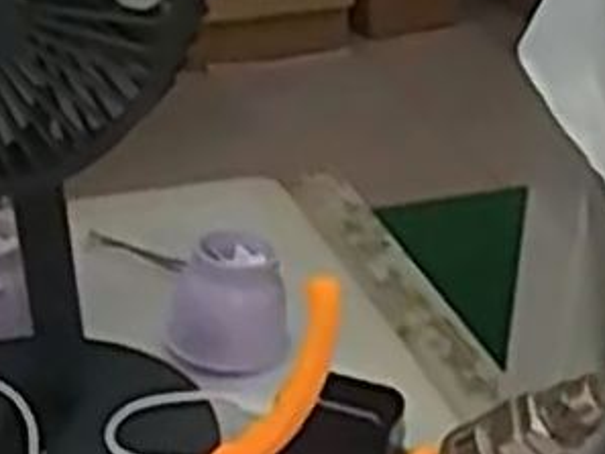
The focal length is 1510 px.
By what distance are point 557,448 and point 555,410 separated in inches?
0.55

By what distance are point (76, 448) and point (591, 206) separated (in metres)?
0.223

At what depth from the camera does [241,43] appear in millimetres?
2831

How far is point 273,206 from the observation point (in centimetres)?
86.7

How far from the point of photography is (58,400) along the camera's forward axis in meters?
0.614

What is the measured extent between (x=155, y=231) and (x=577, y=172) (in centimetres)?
33.6

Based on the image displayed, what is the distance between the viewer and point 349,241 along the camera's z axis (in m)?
0.817

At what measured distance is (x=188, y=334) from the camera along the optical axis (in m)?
0.704

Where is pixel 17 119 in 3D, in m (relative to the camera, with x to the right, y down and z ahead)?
(-0.102, -0.039, 0.533)

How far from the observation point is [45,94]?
554 millimetres

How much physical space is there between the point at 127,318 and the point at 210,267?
0.245ft

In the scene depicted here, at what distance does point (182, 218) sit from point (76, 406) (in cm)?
24.2

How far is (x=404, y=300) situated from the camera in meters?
0.772

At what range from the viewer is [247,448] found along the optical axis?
1.583 feet

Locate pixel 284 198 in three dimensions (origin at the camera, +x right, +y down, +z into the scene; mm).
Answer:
(-11, -17, 874)

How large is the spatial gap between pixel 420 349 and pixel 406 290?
54mm

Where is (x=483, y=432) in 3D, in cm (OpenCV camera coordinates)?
(4.9, 5.6, 41.6)

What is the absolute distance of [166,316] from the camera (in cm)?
73.0
